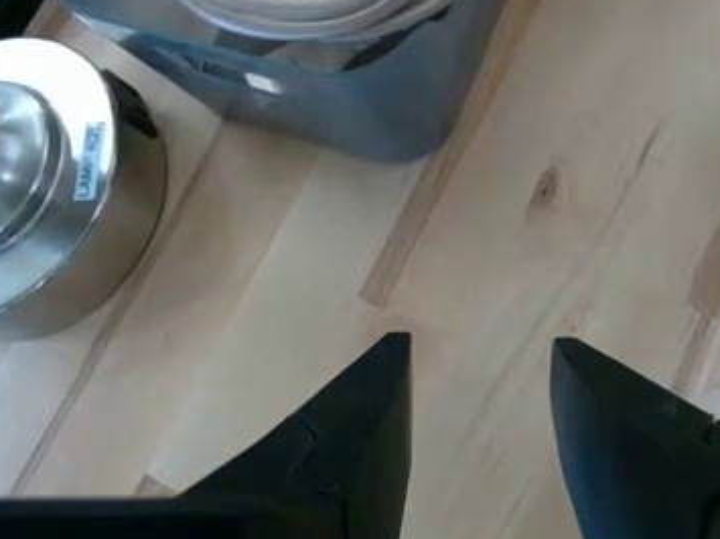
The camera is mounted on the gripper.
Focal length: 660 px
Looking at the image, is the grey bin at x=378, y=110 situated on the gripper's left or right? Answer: left
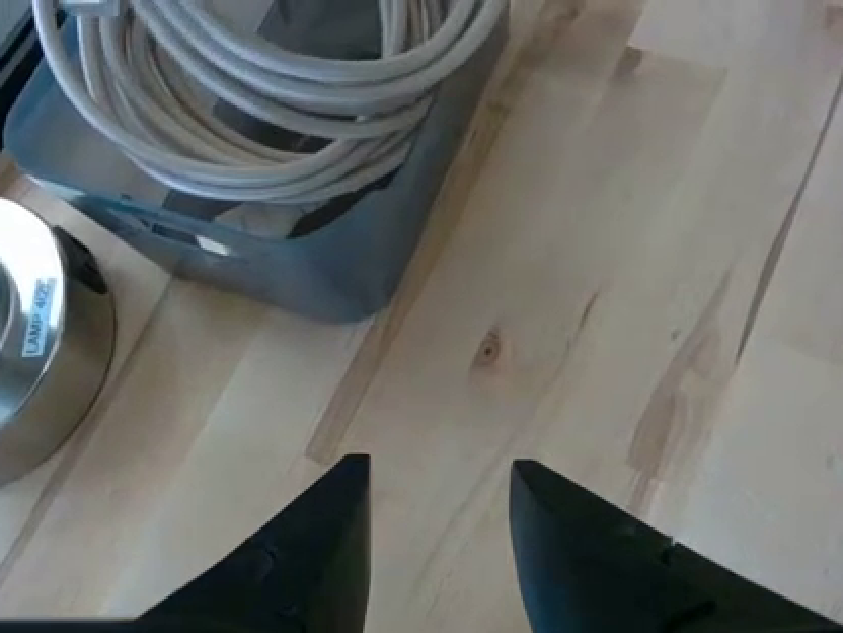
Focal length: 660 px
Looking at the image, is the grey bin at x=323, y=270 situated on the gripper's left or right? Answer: left
